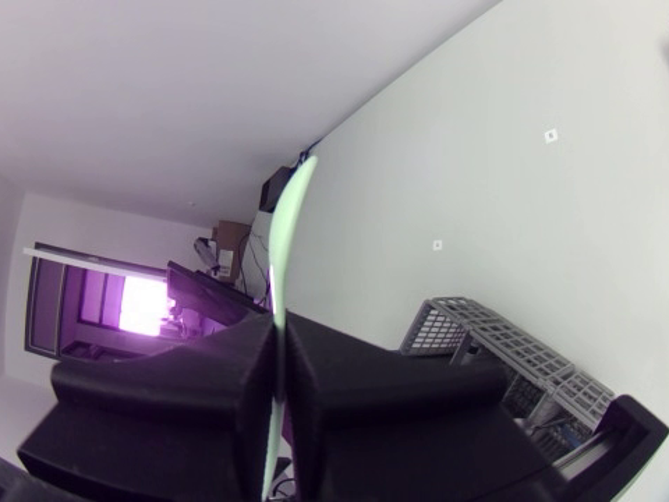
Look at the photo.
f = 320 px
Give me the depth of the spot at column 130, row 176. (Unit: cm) 139.9 cm.
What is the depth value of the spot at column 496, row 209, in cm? 37.3 cm.
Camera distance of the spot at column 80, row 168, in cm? 124.8 cm.
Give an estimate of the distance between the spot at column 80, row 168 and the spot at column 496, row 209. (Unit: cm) 182.7 cm.
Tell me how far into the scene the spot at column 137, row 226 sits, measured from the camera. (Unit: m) 2.383 m.
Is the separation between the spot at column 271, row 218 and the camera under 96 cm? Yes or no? No.
